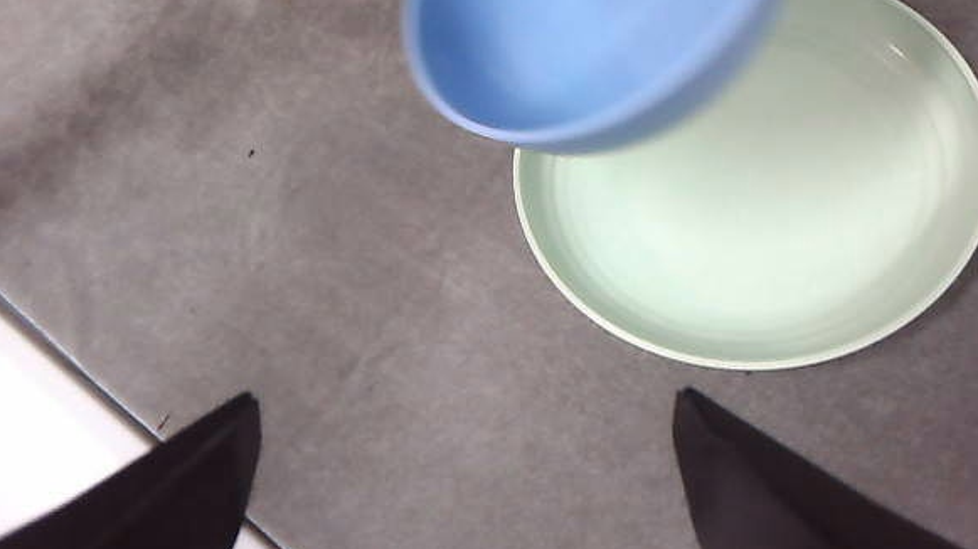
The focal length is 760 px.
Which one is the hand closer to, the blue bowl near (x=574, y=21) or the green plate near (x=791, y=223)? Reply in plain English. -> closer: the blue bowl
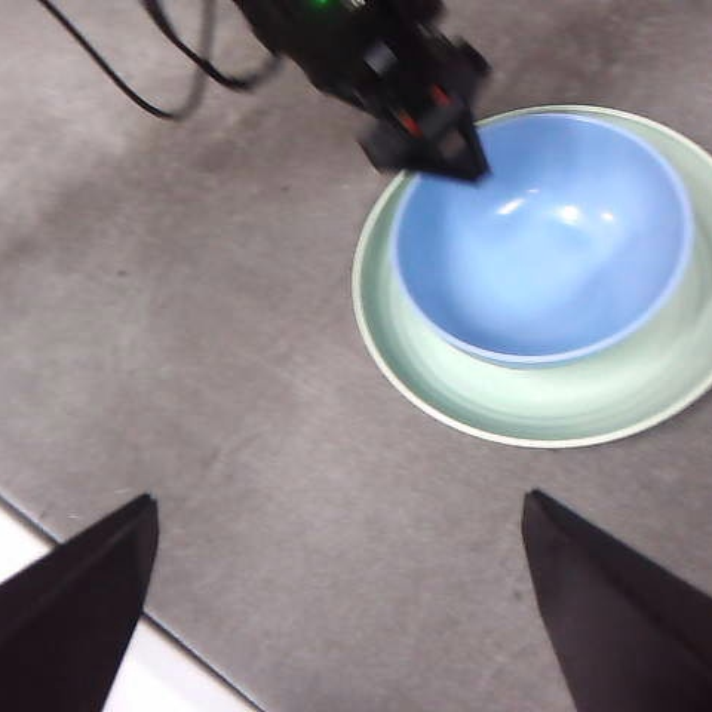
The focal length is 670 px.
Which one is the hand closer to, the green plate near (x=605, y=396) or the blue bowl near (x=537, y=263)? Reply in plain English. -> closer: the green plate
